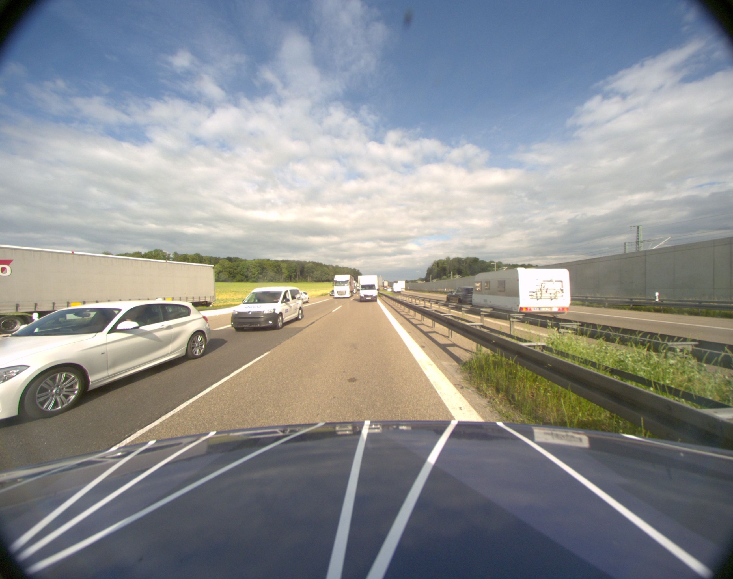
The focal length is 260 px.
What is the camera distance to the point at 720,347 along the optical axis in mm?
6981

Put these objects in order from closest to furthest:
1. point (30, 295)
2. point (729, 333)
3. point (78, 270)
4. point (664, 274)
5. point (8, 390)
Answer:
point (8, 390)
point (729, 333)
point (30, 295)
point (78, 270)
point (664, 274)

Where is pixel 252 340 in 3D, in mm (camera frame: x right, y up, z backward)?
(-3992, -1662, -8920)

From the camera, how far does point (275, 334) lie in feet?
32.2

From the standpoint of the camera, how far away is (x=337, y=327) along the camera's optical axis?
11036 mm

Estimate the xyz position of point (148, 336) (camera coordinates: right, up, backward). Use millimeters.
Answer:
(-4050, -821, -4752)

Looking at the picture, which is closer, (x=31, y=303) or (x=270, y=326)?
(x=270, y=326)

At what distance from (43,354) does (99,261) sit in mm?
16526

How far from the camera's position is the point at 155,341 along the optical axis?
16.0 feet

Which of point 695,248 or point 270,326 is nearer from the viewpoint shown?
point 270,326

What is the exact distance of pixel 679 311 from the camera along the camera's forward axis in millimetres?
16728

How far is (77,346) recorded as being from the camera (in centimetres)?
376

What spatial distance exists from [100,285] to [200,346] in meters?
14.8

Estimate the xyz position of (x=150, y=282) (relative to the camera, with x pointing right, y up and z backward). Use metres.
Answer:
(-15.01, 0.67, -17.73)

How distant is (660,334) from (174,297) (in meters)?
26.8

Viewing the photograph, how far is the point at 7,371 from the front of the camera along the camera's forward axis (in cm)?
302

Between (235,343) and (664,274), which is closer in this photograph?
(235,343)

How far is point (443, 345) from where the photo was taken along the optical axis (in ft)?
23.5

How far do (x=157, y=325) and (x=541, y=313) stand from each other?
11609mm

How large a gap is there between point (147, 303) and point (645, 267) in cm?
4059

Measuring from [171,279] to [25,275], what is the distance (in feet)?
23.1

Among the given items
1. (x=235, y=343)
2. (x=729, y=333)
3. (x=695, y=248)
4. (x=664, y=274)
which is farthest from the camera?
(x=664, y=274)

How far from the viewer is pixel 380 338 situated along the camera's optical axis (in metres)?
8.46
